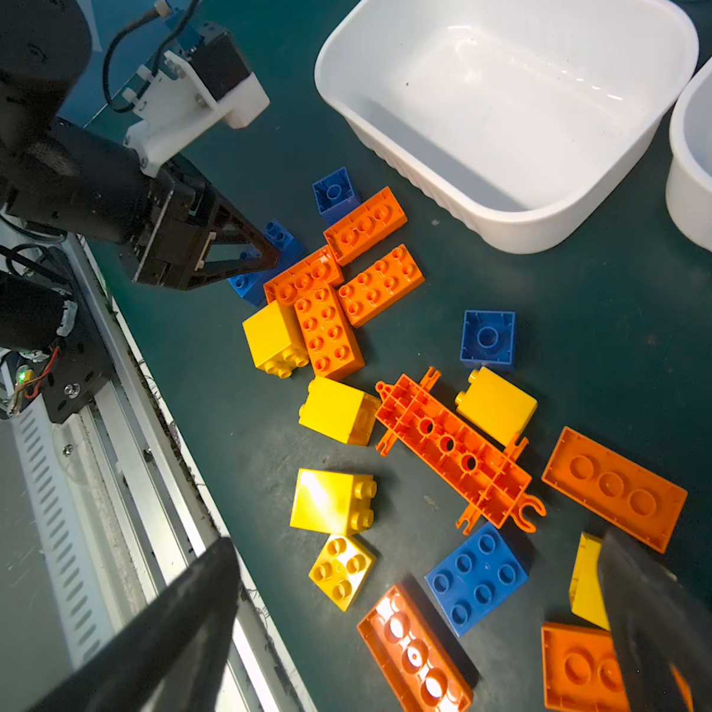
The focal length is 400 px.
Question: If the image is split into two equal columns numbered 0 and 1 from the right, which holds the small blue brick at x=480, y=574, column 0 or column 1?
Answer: column 0

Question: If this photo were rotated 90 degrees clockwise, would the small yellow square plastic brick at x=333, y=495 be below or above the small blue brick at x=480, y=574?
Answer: above

